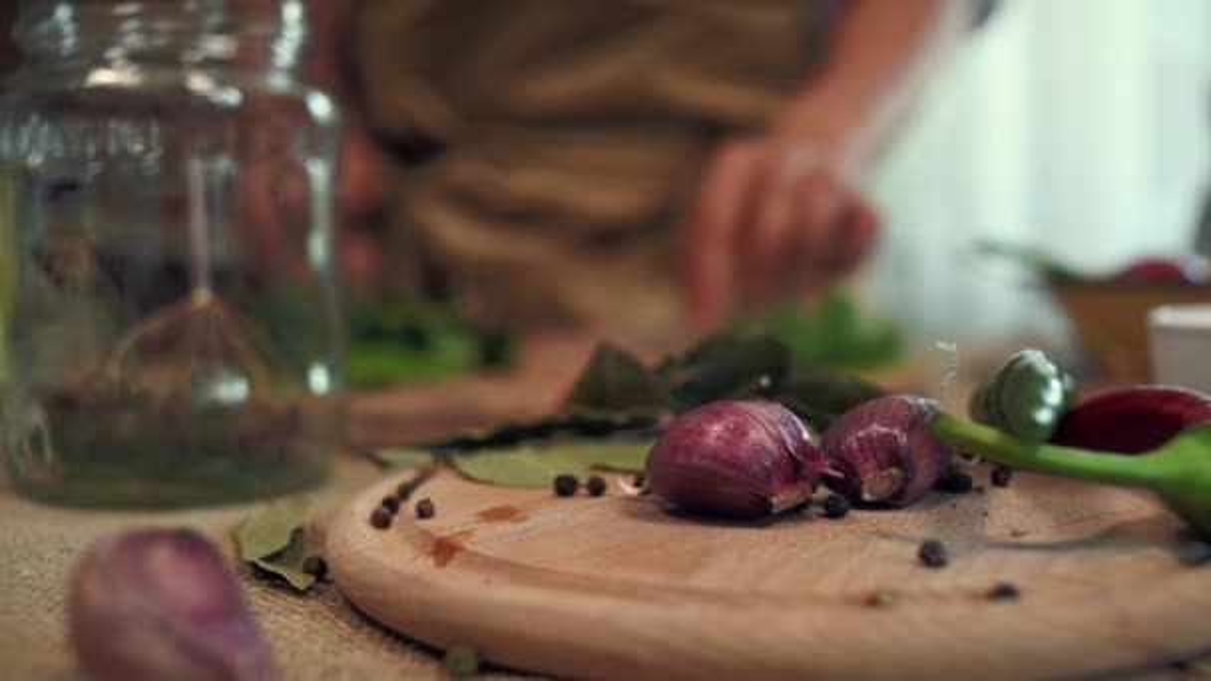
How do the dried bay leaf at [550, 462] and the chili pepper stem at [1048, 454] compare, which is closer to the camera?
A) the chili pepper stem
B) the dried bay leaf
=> A) the chili pepper stem
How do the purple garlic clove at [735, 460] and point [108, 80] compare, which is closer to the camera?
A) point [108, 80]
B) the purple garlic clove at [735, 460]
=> B) the purple garlic clove at [735, 460]
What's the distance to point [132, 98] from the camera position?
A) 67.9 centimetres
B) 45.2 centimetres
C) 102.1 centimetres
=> B) 45.2 centimetres
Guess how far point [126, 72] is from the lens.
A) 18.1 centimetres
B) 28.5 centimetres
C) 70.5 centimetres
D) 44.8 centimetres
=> D) 44.8 centimetres
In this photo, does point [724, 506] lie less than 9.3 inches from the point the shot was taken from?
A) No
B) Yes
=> A) No
